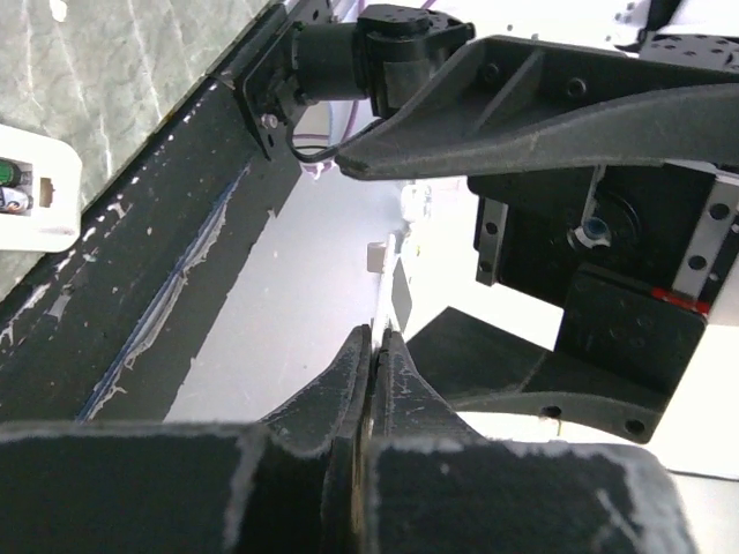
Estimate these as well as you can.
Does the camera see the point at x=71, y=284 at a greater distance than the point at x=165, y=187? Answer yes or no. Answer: No.
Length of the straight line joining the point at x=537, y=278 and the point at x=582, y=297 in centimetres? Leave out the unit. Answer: 3
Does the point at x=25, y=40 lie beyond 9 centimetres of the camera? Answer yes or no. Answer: Yes.
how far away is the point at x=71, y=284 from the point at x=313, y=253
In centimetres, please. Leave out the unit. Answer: 28
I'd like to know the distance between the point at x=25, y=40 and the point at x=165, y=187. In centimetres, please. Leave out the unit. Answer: 10
